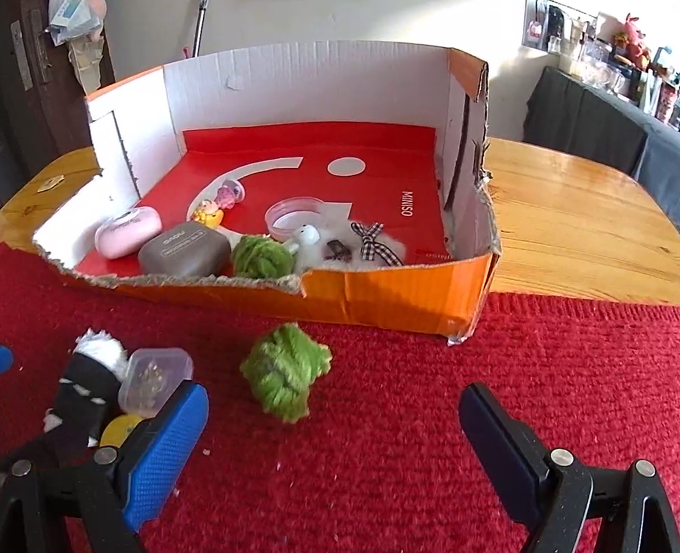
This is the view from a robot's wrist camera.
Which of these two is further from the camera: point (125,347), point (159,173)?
point (159,173)
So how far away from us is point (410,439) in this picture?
123 millimetres
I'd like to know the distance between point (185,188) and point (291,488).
256 millimetres
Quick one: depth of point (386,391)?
138 millimetres
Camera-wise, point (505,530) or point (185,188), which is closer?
point (505,530)
